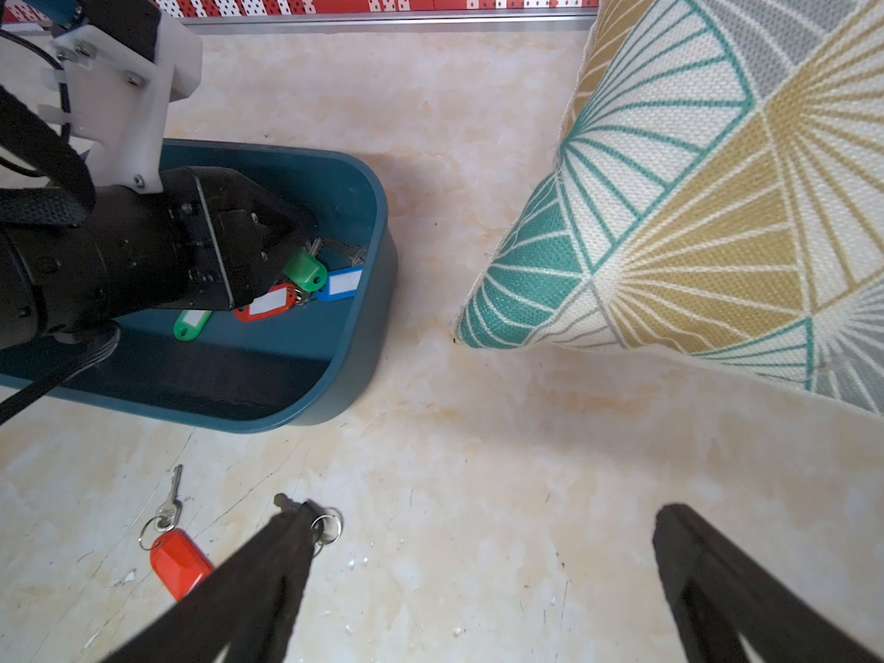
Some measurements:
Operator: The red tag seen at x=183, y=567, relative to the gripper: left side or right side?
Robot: Left
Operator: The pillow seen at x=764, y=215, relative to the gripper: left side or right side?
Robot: Right
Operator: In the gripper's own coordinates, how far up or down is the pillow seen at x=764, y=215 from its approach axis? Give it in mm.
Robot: 62 millimeters up
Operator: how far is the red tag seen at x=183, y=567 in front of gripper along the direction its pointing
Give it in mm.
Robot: 73 millimeters
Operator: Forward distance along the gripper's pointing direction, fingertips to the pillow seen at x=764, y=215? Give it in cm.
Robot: 7.1 centimeters
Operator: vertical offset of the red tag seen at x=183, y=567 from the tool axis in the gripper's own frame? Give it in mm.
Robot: 130 millimeters down
